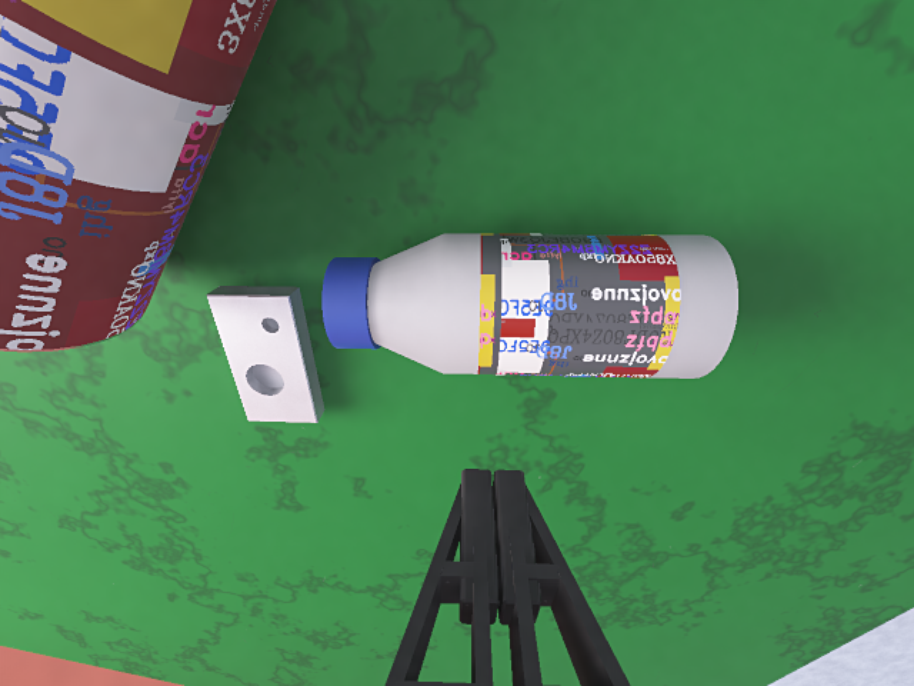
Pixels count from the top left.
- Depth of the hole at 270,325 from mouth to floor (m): 0.004
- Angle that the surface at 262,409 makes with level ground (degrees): 0
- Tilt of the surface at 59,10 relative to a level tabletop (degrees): 36
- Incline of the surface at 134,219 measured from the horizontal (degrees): 72
